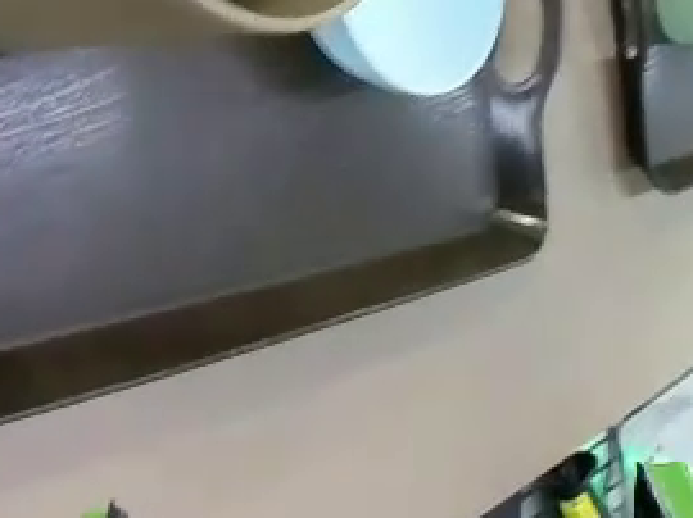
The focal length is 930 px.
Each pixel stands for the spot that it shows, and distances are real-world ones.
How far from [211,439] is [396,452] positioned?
121 mm

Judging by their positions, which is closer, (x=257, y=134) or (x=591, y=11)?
(x=257, y=134)

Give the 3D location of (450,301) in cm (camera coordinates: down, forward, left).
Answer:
(2.4, 51.1, -5.7)

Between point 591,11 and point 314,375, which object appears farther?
point 591,11

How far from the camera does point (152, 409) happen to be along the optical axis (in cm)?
38.0

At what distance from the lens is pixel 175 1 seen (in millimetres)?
192

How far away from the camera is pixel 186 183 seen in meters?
0.38

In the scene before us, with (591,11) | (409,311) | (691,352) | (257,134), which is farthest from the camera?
(691,352)

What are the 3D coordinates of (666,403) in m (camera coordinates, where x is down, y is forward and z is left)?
(0.165, 0.974, -0.347)

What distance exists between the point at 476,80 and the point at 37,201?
10.57 inches

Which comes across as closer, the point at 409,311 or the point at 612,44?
the point at 409,311

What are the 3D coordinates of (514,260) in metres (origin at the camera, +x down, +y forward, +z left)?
(0.001, 0.500, -0.091)

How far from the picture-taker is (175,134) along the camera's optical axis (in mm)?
378

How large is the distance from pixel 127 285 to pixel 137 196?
0.04 m

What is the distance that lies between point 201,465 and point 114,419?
0.05 meters

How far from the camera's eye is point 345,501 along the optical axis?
0.46m

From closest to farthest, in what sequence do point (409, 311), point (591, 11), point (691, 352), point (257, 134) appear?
1. point (257, 134)
2. point (409, 311)
3. point (591, 11)
4. point (691, 352)

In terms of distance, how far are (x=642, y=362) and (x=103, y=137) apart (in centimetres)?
46.4

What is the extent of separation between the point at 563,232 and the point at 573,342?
76 millimetres

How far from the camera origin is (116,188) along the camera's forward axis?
14.17 inches

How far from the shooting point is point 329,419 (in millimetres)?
451

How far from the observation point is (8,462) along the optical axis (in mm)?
335

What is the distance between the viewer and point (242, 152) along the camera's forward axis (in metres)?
0.40
